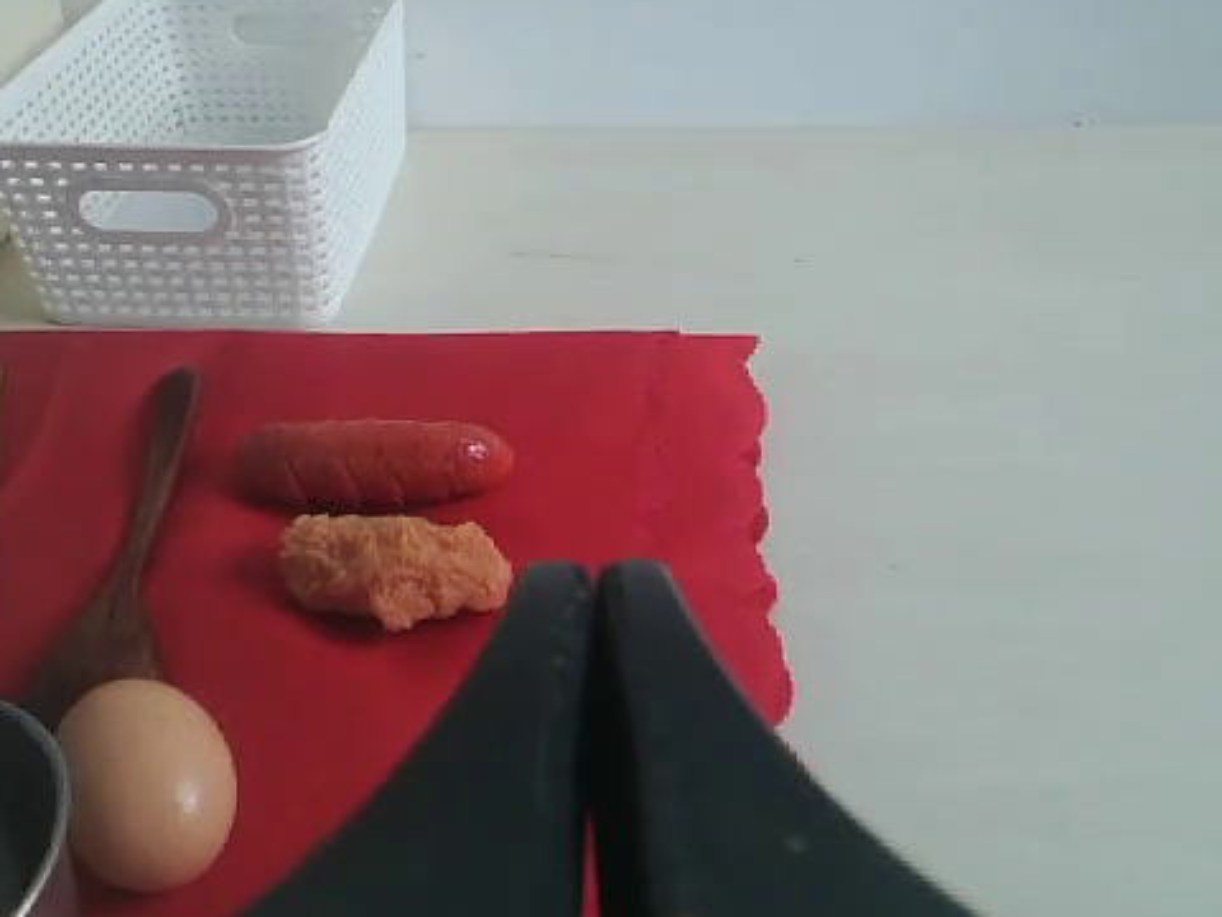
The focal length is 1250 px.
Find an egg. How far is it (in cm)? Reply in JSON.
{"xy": [146, 755], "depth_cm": 30.4}
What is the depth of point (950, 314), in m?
0.53
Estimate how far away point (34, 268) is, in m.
0.52
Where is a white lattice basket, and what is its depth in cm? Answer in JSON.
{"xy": [197, 156], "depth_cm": 48.2}
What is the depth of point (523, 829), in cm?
7.4
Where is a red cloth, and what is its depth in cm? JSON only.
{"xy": [632, 429], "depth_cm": 45.4}
